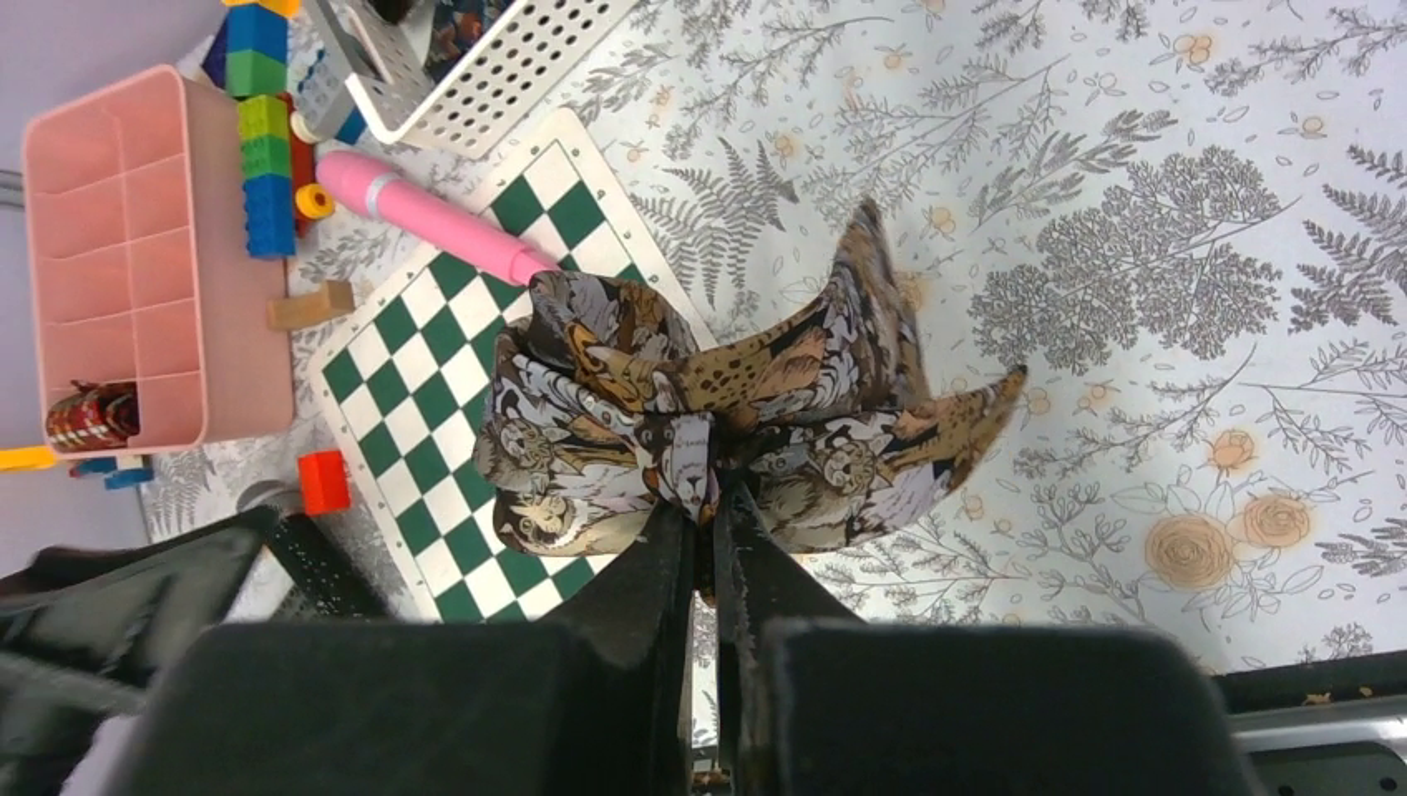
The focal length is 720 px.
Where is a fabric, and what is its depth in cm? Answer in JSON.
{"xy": [628, 415], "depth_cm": 13.5}
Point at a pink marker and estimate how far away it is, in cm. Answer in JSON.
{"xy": [359, 178], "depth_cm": 53.9}
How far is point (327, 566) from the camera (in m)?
0.589
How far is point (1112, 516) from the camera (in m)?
0.383
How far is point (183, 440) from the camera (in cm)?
61.6
